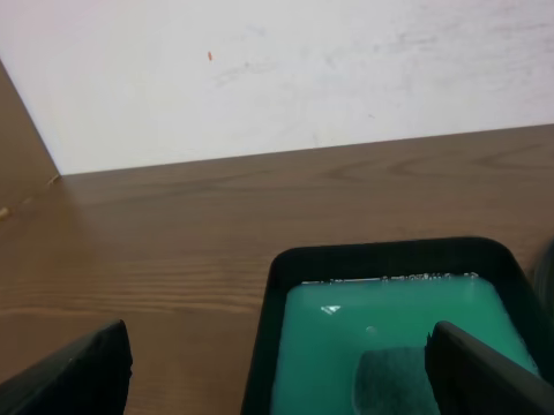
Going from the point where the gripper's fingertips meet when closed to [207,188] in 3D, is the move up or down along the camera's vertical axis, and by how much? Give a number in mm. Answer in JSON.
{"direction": "up", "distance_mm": 62}

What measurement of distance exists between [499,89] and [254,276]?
0.44 m

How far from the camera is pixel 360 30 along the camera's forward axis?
0.51 meters

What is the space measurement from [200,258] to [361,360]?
0.737 ft

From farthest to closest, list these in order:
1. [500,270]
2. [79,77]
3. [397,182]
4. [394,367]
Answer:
[79,77] > [397,182] > [500,270] > [394,367]

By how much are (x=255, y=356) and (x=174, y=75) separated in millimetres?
461

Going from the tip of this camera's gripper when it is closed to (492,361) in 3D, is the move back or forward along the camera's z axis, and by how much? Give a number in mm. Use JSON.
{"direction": "back", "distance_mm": 26}

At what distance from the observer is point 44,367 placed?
0.07 m

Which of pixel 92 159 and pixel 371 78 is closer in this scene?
pixel 371 78

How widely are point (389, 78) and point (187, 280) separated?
39.5 cm

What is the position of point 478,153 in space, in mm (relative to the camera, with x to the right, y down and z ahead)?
(272, -73, 503)

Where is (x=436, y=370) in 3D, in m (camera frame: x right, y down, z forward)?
(0.038, 0.039, 0.089)

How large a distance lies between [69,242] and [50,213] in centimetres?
12.0

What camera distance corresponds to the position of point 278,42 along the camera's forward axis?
530mm

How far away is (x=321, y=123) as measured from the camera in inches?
23.13

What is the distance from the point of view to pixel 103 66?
58.0 centimetres

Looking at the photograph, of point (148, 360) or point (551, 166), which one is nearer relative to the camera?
point (148, 360)

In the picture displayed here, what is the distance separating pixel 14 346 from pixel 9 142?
0.40 meters

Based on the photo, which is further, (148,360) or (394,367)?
(148,360)

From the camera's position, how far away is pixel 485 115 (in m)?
0.55

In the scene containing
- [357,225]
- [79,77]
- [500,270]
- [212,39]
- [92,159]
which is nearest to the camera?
[500,270]

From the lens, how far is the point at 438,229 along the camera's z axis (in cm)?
38.3

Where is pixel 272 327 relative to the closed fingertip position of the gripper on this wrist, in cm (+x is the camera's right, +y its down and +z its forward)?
(-0.3, 6.2, 20.4)

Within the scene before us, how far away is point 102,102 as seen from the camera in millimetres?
612

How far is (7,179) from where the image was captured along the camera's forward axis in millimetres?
601

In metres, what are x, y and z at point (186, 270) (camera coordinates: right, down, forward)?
(-0.096, 0.067, 0.398)

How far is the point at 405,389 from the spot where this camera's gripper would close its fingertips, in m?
0.16
